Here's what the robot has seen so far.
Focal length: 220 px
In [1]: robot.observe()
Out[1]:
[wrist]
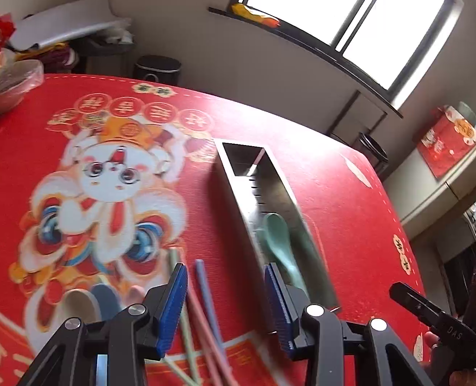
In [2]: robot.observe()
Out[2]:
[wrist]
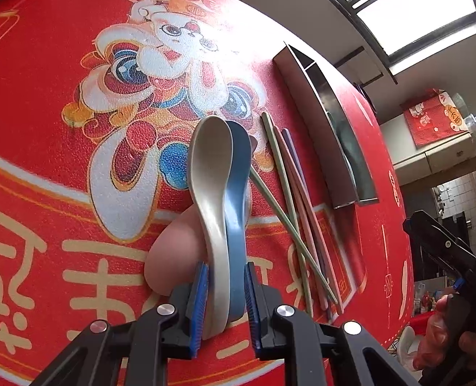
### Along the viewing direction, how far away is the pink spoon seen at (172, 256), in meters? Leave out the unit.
0.119

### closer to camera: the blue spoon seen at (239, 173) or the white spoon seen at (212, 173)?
white spoon

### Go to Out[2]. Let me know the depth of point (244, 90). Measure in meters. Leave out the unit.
0.243

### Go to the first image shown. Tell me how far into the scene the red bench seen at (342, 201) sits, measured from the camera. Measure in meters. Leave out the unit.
0.448

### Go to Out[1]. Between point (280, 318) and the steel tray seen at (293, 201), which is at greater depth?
steel tray seen at (293, 201)

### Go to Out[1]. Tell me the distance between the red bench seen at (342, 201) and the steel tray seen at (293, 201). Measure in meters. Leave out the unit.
0.202

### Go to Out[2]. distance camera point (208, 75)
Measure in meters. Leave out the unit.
0.217

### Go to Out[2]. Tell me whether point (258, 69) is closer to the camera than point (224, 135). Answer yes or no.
no

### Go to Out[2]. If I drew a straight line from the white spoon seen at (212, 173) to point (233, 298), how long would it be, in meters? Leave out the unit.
0.077

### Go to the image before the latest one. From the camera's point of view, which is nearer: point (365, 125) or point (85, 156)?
point (85, 156)

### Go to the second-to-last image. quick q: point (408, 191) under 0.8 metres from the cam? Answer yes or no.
no

